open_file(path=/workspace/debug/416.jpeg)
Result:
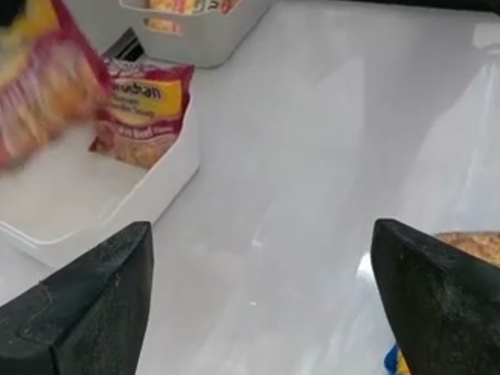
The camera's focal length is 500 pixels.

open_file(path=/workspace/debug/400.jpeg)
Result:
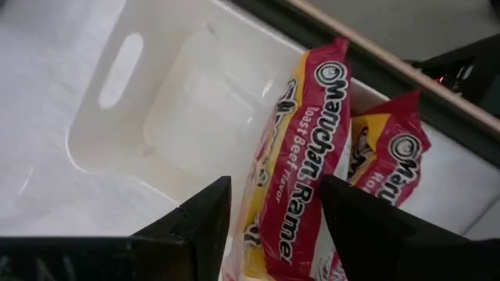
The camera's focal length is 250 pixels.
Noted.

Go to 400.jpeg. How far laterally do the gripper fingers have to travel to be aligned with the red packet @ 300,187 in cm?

right: 1.0

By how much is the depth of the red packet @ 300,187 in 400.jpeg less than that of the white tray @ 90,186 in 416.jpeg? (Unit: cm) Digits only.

40.3

